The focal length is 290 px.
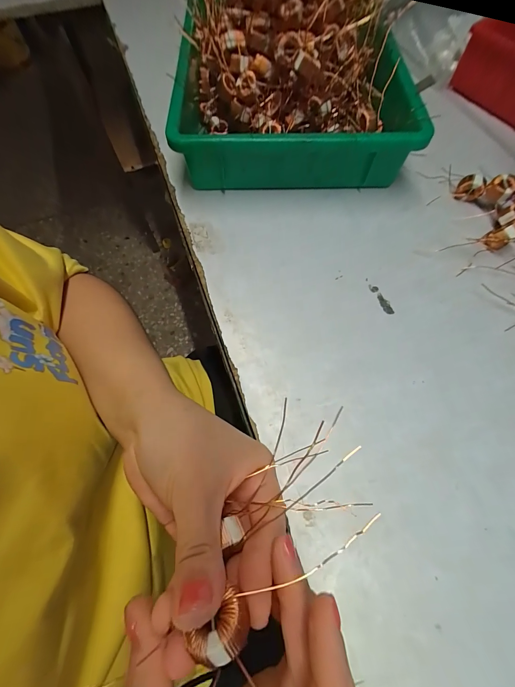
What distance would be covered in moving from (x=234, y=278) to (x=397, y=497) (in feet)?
0.722

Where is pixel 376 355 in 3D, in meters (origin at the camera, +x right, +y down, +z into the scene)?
(0.099, 0.010, 0.241)

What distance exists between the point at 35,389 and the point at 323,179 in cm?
31.2

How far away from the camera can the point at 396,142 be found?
0.262 metres

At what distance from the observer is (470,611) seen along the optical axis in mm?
176

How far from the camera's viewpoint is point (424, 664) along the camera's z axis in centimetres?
16.6

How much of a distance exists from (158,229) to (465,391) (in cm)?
126.5

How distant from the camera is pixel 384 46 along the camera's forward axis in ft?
0.999

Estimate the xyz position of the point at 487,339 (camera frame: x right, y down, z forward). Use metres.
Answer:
(0.196, -0.003, 0.248)

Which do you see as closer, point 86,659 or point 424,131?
point 86,659

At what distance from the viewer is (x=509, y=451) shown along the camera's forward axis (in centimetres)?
21.2

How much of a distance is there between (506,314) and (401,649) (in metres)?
0.257

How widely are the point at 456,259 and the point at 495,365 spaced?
10.6cm

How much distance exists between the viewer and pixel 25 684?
140mm

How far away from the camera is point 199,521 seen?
127 millimetres

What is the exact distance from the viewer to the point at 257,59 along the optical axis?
279 mm

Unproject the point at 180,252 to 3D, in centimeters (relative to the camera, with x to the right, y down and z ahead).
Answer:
(-28.3, -33.4, 106.3)

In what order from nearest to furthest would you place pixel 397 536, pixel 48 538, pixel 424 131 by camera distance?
pixel 48 538, pixel 397 536, pixel 424 131

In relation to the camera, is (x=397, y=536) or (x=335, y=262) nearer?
(x=397, y=536)

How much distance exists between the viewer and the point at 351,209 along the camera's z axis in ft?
1.021

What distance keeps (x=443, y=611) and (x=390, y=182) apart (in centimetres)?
36.3

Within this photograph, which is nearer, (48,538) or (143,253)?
(48,538)

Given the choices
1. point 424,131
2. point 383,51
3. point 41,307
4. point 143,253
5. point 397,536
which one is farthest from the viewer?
point 143,253
